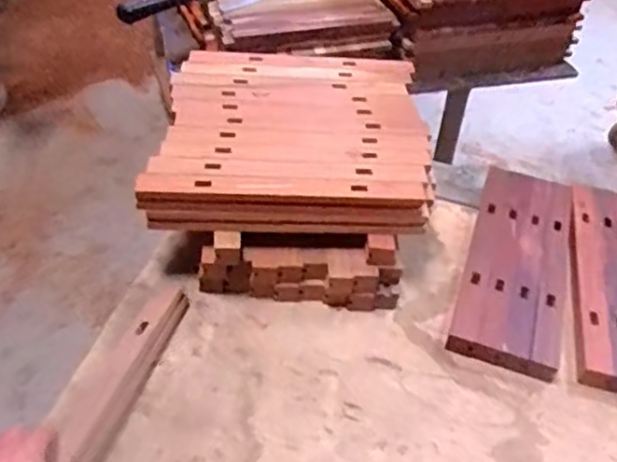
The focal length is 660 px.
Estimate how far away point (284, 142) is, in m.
0.84
